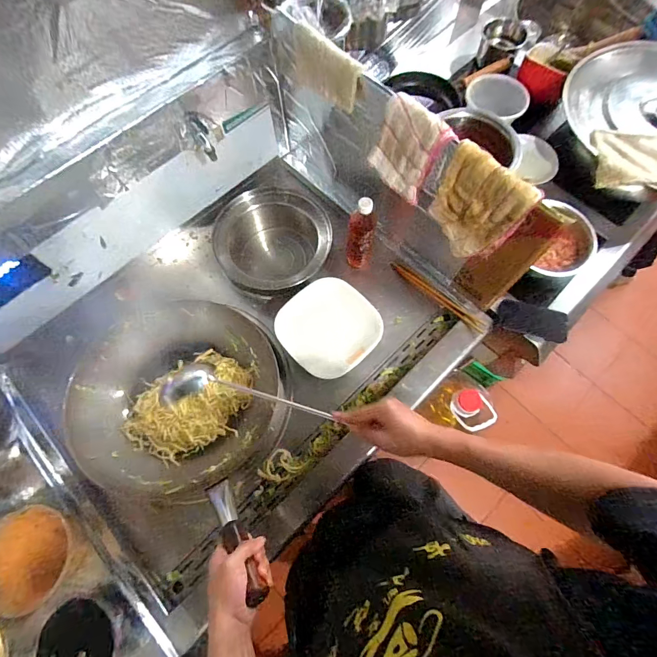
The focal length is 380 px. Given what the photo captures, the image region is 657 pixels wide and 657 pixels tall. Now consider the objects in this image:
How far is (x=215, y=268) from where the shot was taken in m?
1.10

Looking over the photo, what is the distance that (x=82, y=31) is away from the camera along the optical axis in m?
0.65

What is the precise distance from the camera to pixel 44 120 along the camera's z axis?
0.71 m

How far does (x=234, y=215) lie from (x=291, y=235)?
0.20 metres

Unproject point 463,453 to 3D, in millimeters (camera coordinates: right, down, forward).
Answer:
(188, 175, 525)

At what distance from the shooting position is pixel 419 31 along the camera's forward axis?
1.14 meters

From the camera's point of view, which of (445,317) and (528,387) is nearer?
(445,317)

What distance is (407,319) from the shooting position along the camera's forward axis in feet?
3.38

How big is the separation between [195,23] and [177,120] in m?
0.19

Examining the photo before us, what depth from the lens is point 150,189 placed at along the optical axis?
0.91 m

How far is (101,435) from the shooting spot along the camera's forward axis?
75.1cm

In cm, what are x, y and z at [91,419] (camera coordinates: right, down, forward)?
(-47.1, 18.2, 75.0)

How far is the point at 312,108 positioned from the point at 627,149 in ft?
2.54

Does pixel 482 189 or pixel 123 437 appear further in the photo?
pixel 123 437

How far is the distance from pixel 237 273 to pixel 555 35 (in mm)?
1600

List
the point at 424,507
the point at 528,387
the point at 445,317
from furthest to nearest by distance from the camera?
the point at 528,387 → the point at 445,317 → the point at 424,507

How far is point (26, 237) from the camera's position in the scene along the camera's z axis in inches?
30.58

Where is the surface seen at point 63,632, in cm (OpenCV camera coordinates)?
(-48.0, 55.0, 68.1)

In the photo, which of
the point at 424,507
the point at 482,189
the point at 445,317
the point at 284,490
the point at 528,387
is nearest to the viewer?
the point at 482,189

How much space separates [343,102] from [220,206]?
50.9cm

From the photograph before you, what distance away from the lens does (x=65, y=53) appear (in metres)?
0.66

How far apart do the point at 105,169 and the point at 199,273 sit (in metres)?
0.37

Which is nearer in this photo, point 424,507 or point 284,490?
point 424,507
